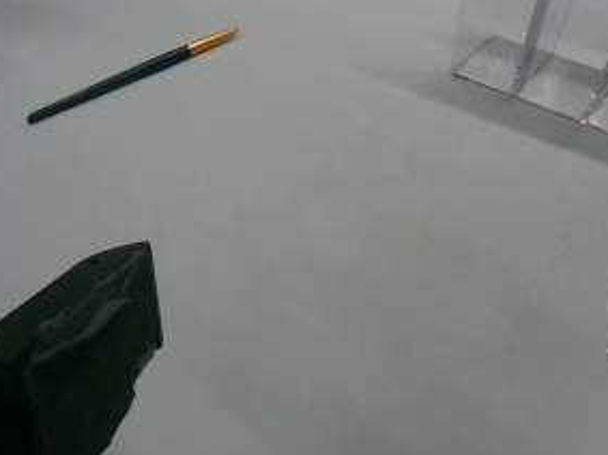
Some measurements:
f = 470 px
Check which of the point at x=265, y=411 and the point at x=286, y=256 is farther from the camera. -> the point at x=286, y=256
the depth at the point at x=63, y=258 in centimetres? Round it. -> 22 centimeters
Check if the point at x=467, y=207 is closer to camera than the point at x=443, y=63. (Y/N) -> Y
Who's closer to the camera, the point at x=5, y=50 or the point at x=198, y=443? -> the point at x=198, y=443
